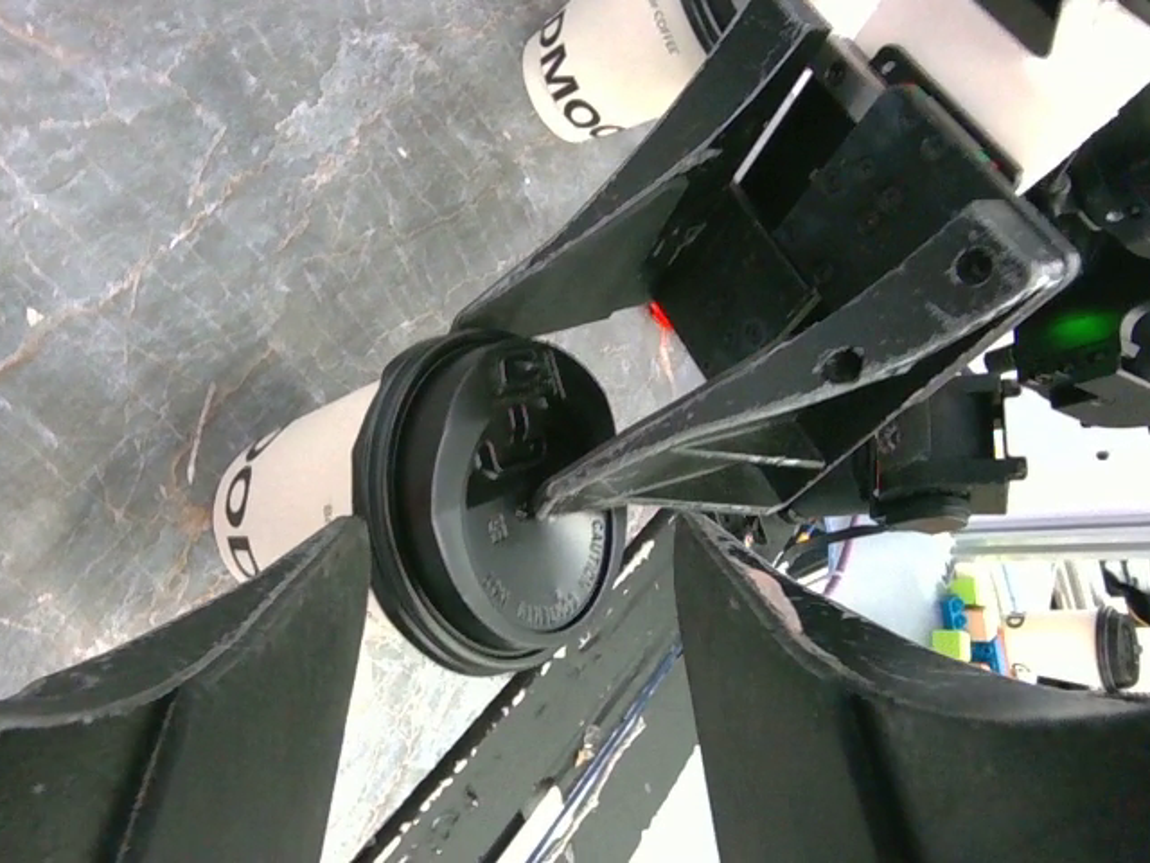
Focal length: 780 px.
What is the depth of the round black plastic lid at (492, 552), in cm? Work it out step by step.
True span ≈ 8.5 cm
Edge pixels: (470, 333), (505, 671)
Apparent span = √((505 − 470)² + (671 − 333)²) = 340 px
Depth = focal length × true span / apparent span = 780 × 8.5 / 340 = 19.5 cm
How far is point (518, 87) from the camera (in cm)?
40.2
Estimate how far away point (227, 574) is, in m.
0.260
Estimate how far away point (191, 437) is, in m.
0.257
